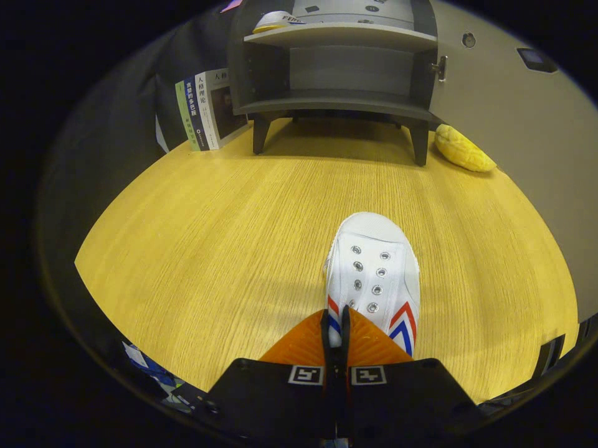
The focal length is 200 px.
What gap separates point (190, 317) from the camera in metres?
0.181

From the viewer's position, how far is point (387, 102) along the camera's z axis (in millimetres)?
275

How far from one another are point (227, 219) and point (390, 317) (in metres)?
0.234

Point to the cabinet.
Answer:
[341,68]

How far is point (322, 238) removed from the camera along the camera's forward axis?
0.746 ft

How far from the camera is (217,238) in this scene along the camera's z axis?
249 millimetres

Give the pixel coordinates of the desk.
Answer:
(197, 249)

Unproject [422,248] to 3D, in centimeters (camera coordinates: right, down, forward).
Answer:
(13.7, 3.1, 19.6)

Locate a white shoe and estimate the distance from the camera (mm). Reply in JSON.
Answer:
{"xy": [375, 274], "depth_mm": 145}

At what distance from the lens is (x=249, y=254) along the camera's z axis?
0.225 m

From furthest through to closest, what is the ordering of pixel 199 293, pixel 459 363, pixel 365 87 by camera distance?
pixel 365 87 > pixel 199 293 > pixel 459 363

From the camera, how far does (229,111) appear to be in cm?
41.5

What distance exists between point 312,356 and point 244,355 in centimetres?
10.9

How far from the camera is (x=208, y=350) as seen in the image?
155mm

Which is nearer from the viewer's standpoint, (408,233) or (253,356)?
(253,356)

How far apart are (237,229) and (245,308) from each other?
0.375 feet

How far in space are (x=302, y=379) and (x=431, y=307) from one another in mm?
158

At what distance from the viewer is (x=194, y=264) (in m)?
0.226

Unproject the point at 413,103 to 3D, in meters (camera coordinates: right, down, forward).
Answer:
(0.205, -0.279, 0.287)

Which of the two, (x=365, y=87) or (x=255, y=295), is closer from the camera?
(x=255, y=295)
